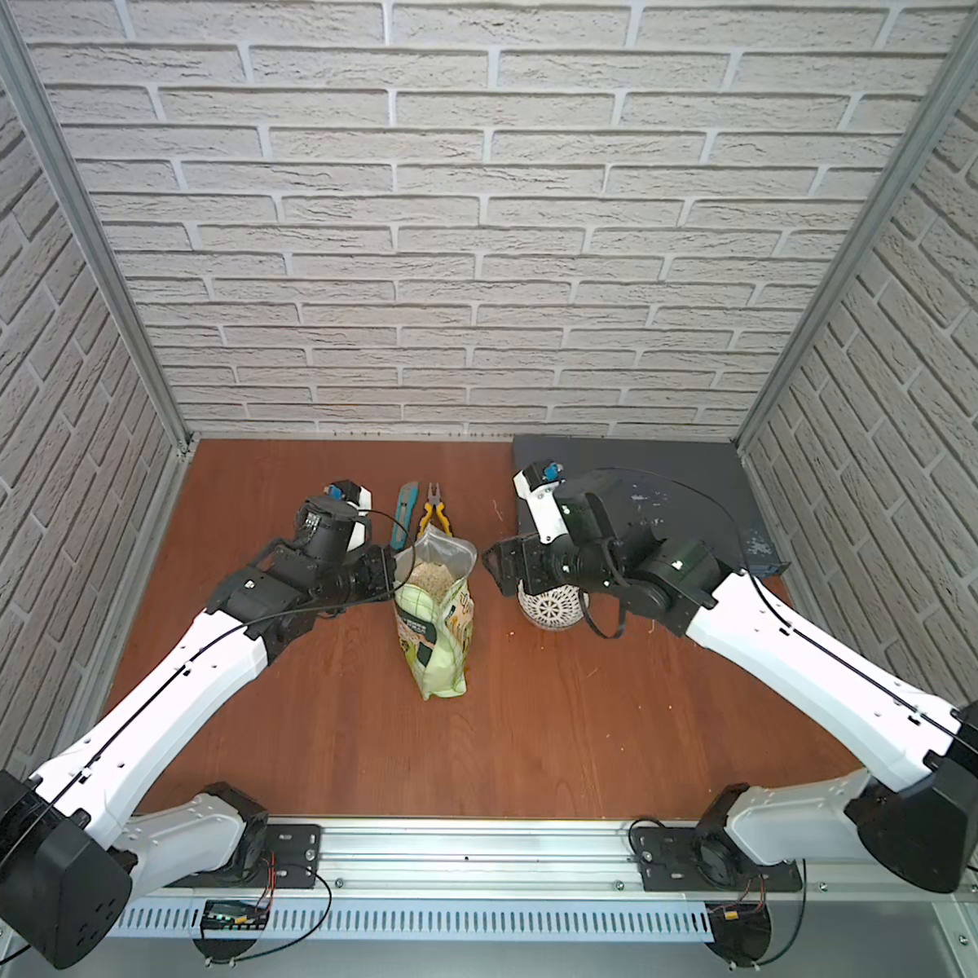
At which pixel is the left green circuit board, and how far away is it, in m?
(216, 915), 0.738 m
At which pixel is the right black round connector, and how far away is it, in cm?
(742, 936), 71.6 cm
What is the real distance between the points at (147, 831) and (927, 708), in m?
0.634
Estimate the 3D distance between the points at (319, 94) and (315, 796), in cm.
94.5
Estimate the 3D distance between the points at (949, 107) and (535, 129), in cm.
53.0
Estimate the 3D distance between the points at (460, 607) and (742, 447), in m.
0.790
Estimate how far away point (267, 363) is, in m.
1.129
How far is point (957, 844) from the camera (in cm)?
39.5
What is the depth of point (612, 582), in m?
0.552
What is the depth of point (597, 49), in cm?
74.8
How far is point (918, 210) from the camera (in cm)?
83.1
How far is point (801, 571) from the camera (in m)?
1.082
